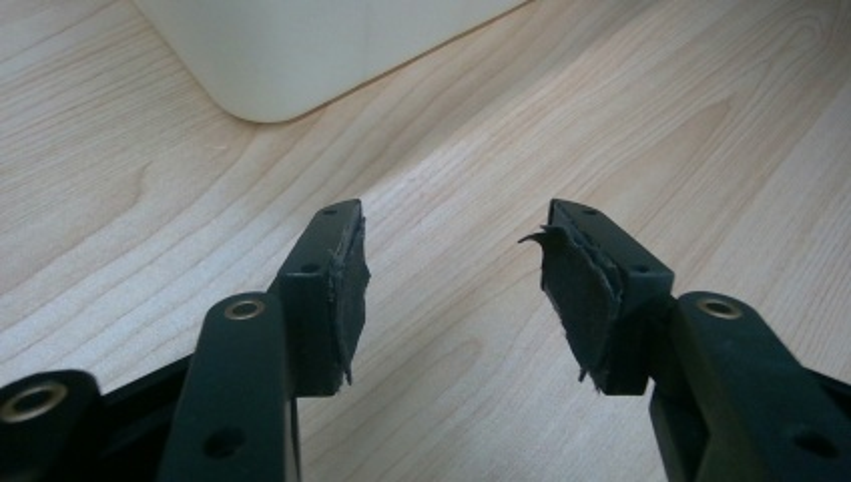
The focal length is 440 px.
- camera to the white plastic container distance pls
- 0.15 metres
